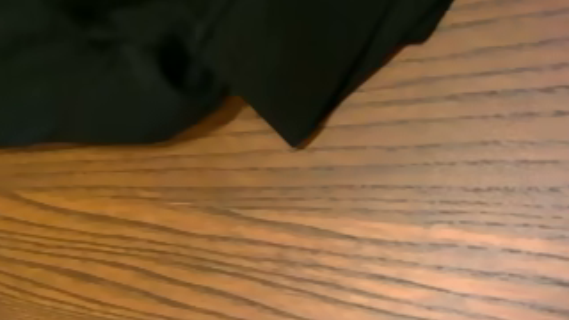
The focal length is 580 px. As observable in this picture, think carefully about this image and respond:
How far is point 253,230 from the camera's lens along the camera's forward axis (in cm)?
25.2

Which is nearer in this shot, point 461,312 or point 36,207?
point 461,312

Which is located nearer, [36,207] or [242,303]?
[242,303]

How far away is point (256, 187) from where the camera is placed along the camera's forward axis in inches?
10.10

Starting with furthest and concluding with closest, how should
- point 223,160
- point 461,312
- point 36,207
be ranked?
point 36,207
point 223,160
point 461,312

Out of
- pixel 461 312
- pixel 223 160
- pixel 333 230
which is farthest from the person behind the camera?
pixel 223 160

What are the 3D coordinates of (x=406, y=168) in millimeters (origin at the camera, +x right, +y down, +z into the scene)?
(47, 3, 237)

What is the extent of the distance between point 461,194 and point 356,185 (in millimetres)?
39

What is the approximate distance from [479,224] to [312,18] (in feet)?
0.327

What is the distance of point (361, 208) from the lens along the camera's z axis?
0.238 meters

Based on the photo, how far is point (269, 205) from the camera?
0.828 feet

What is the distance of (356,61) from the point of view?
9.64 inches

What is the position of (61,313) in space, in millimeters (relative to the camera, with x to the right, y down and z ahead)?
(-113, 78, 276)

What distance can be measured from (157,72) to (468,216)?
0.136 meters

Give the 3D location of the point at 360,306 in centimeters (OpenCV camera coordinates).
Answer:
(2.8, 5.7, 22.9)

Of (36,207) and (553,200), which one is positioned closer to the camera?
(553,200)

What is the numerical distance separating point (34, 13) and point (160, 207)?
4.97 inches

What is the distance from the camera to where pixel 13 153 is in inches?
12.41

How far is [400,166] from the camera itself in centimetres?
23.8

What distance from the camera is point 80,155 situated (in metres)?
0.297

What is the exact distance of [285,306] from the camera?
23.8 cm

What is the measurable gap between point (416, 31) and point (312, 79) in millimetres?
47

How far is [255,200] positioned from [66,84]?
0.117m
